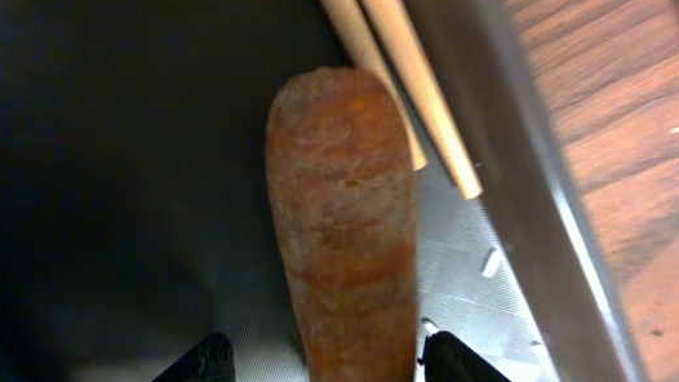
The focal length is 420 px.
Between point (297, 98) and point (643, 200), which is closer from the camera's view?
point (297, 98)

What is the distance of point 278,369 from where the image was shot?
0.341 ft

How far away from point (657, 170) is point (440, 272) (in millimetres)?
61

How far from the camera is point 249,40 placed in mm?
89

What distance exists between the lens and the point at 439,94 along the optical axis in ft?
0.312

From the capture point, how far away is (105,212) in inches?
3.62

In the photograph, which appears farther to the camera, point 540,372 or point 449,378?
point 540,372

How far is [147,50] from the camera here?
87 millimetres

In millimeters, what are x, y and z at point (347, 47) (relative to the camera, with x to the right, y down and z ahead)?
(2, -31, 90)

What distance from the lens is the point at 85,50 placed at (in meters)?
0.086

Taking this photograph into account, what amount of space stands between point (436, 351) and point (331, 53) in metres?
0.068

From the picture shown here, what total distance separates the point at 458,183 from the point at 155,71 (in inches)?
2.84

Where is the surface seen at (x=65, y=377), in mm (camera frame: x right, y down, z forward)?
(-67, 45, 97)

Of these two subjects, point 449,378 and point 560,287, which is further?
point 560,287

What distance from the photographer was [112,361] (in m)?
0.098

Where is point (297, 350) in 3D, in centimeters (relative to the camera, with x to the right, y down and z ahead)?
(-1.1, 4.0, 10.4)

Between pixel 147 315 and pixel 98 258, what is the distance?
1.7 centimetres

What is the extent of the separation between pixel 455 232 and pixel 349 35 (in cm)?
5.2

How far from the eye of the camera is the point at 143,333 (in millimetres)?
98

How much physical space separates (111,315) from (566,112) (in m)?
0.118

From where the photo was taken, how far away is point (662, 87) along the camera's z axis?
0.103 metres
